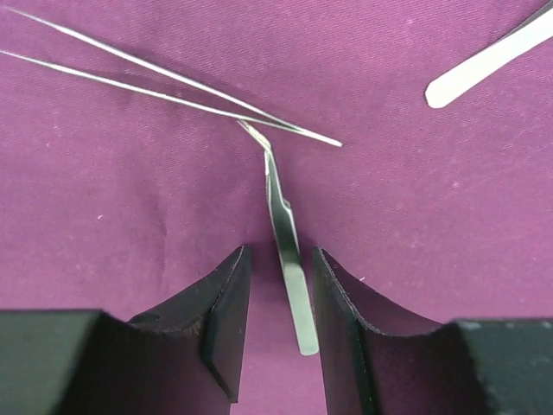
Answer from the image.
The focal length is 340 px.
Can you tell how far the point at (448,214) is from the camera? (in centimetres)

15 cm.

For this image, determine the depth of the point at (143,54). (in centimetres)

12 cm.

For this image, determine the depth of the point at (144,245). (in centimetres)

15 cm.

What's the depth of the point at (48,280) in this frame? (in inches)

6 in.

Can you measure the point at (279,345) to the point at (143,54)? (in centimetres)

14 cm.

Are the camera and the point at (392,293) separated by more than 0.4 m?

No.

